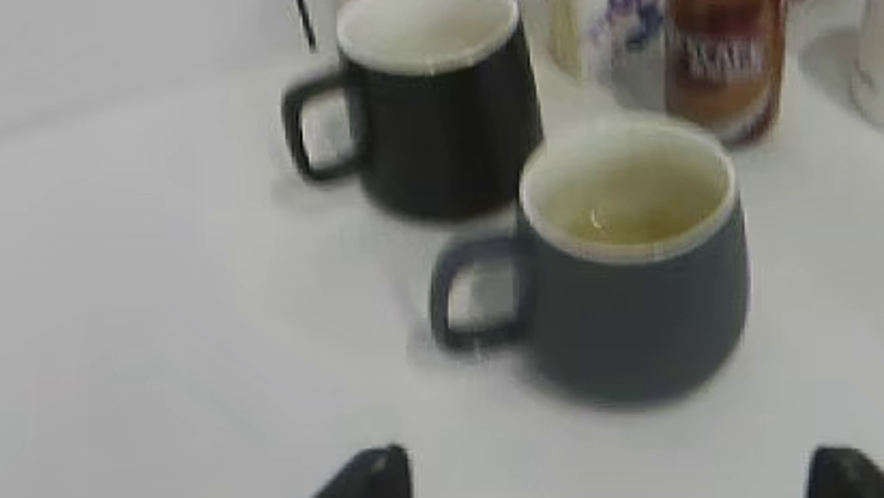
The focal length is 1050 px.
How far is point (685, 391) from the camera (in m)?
0.404
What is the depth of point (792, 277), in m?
0.448
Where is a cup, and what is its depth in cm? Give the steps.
Location: (631, 325)
Endpoints: (438, 260), (747, 260)
Size in the image = 747 - 438 = 309 px
Physical size ≈ 11.1 cm
Depth = focal length × physical size / size in the image = 1050 × 11.1 / 309 = 37.7 cm
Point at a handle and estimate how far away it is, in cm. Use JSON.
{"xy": [299, 95], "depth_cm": 44.9}
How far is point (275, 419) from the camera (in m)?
0.408
